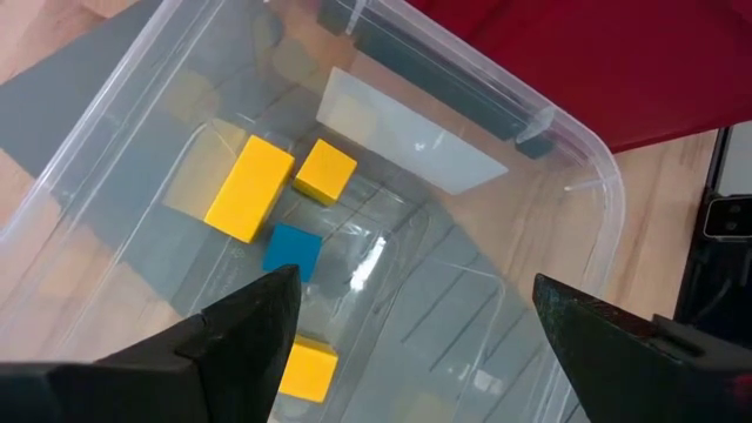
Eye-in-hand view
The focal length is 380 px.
[request] With the camera held level facing south, which way from centre lies the yellow bar, west or east?
A: east
B: west
[reply] A: east
[request] To move the yellow bar farther from the middle of the picture, which way would it have to go, left or right?
A: left
B: right
[reply] A: left
